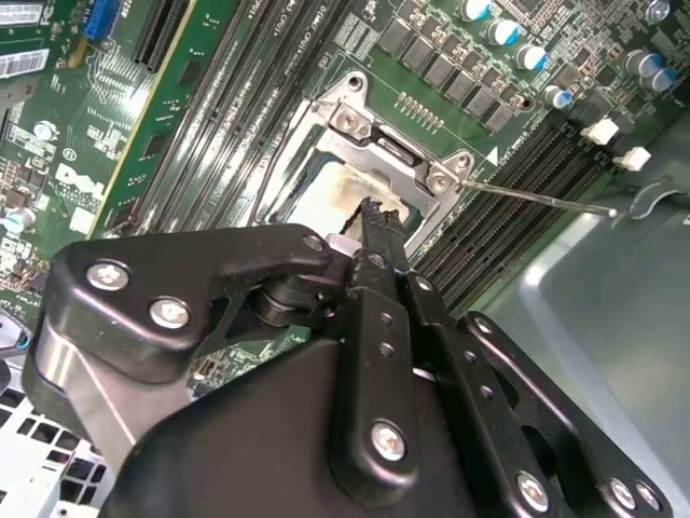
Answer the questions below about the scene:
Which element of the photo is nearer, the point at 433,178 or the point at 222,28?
the point at 222,28

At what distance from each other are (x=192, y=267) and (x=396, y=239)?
0.085 metres

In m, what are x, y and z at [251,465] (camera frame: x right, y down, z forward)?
(-0.012, 0.028, 0.056)

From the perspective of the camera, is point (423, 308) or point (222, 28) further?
point (222, 28)

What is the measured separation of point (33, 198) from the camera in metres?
0.184

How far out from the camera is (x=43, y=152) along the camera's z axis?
173mm

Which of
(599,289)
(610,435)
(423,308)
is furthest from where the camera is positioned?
(599,289)

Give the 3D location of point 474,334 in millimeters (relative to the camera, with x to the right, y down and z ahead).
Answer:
(35, 21, 114)

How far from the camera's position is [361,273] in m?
0.114

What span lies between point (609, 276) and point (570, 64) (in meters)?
0.086

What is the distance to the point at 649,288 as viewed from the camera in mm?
156

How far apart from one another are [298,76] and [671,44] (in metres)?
0.141

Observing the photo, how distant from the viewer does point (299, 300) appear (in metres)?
0.110

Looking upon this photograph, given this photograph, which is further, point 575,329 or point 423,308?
point 575,329

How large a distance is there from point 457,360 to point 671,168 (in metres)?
0.145

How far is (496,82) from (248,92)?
0.313 ft

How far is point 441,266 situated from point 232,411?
15.9 centimetres

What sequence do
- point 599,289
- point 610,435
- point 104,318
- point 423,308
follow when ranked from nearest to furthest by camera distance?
point 104,318
point 423,308
point 610,435
point 599,289

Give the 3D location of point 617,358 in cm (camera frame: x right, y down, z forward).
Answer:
(10.0, 3.7, 15.4)

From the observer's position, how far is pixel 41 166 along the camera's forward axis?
17.7cm

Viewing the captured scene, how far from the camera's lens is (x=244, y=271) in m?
0.092

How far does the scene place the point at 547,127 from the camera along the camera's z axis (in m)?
0.173

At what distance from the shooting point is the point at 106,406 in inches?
2.45
